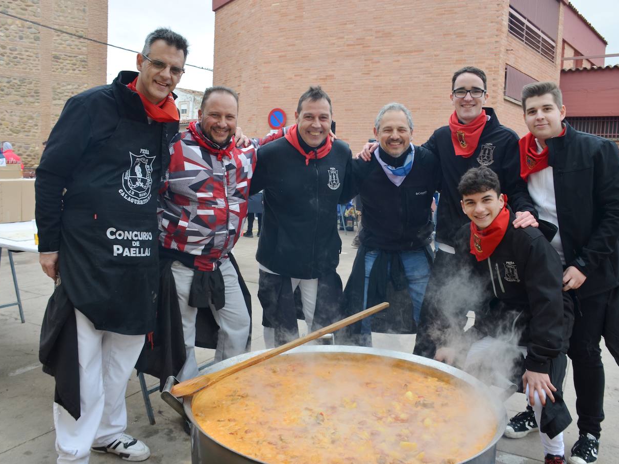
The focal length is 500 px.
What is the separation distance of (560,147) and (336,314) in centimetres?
173

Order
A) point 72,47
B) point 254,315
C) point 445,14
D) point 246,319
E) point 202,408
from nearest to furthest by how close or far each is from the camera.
point 202,408
point 246,319
point 254,315
point 445,14
point 72,47

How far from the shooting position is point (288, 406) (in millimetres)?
2242

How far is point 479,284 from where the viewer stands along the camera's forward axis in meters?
2.84

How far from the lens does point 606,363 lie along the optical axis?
4.34 metres

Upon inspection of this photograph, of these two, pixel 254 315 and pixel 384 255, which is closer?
pixel 384 255

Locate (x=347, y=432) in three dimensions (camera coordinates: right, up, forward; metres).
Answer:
(0.15, -0.82, 2.03)

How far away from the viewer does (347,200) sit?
3.49 metres

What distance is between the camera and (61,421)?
2456mm

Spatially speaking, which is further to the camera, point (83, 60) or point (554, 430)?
point (83, 60)

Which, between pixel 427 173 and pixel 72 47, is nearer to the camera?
pixel 427 173

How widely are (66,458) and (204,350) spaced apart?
2069 mm

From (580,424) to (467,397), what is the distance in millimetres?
1008

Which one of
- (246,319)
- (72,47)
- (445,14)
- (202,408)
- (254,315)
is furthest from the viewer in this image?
(72,47)

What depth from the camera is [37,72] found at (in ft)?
63.0

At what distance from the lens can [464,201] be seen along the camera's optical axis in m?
2.57

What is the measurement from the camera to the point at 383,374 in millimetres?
2548

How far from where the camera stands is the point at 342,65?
613 inches

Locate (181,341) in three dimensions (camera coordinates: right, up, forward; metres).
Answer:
(-0.74, -0.63, 2.87)

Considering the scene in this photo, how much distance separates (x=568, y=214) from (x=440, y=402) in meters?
1.17

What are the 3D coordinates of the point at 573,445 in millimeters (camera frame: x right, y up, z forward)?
(1524, -1231, 2871)

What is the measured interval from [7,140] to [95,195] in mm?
20036

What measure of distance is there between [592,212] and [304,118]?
5.61 ft
